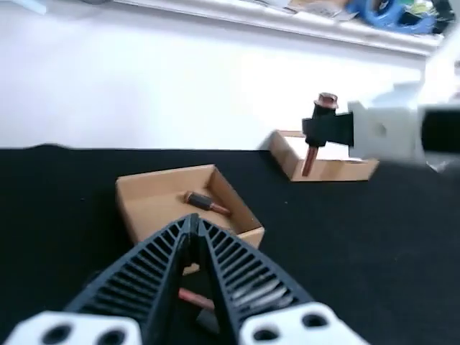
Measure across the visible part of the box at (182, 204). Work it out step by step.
Physical size ≈ 18.0 cm
Endpoints: (118, 202), (246, 206)
Size in the image = √((246 - 118)² + (206 - 202)²) = 128 px
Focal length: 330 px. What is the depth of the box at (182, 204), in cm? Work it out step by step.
Distance = focal length × physical size / size in the image = 330 × 18.0 / 128 = 46.4 cm
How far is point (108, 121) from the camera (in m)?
0.56
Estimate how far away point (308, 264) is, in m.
0.46
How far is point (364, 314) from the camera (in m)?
0.41
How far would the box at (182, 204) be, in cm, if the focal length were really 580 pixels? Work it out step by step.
Distance = focal length × physical size / size in the image = 580 × 18.0 / 128 = 81.6 cm
